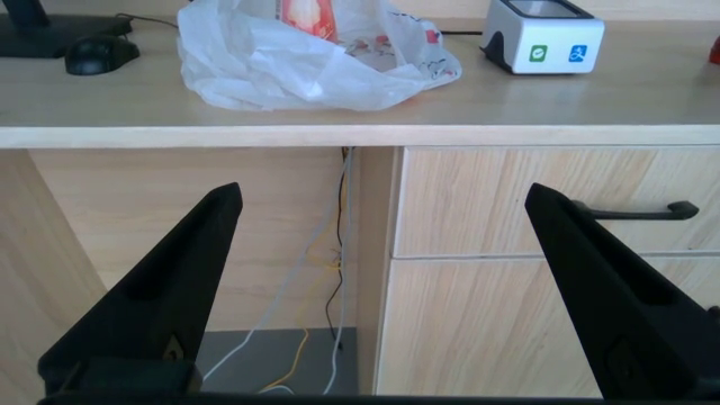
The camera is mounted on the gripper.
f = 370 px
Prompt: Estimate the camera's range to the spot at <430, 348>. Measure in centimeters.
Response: About 54.8 centimeters.

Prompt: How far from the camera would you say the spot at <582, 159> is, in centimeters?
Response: Approximately 35.7 centimeters.

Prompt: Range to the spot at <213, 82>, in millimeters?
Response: It's 327 millimeters away.

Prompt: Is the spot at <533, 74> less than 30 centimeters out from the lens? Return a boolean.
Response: False

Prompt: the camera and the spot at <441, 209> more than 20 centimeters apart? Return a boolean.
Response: True

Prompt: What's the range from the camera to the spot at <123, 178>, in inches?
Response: 33.3 inches.

